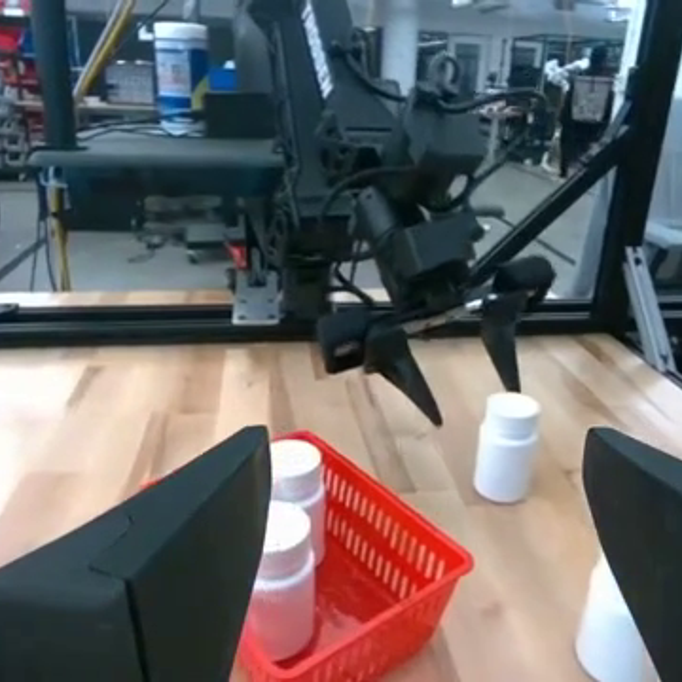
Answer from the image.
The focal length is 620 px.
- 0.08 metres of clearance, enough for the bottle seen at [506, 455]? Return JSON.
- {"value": true}
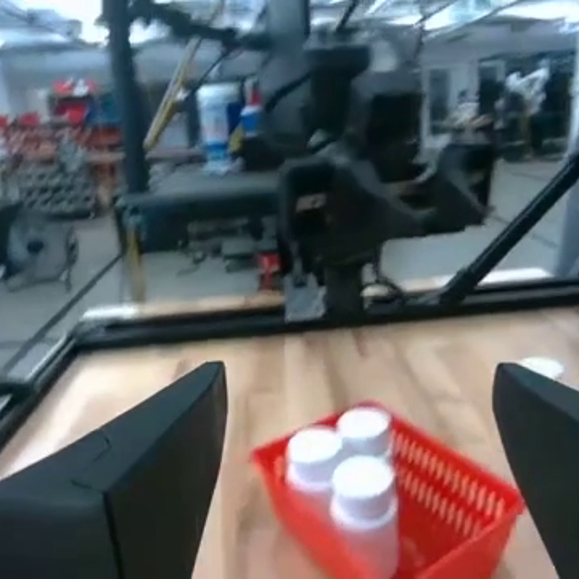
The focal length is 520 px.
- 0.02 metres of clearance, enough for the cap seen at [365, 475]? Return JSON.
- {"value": false}
